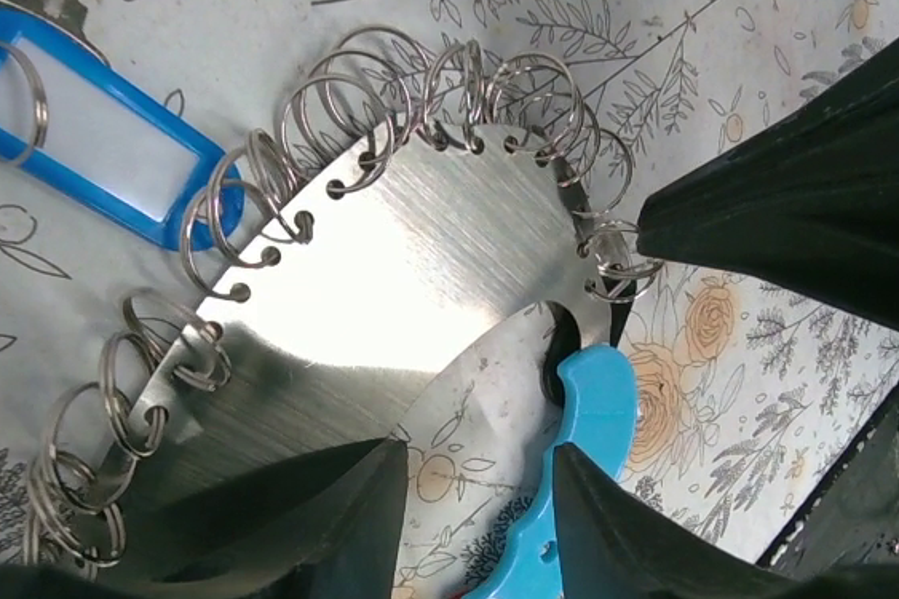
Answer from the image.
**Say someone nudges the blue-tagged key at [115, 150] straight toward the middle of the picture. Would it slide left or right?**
right

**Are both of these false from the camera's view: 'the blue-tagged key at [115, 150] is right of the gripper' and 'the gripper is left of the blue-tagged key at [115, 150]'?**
yes

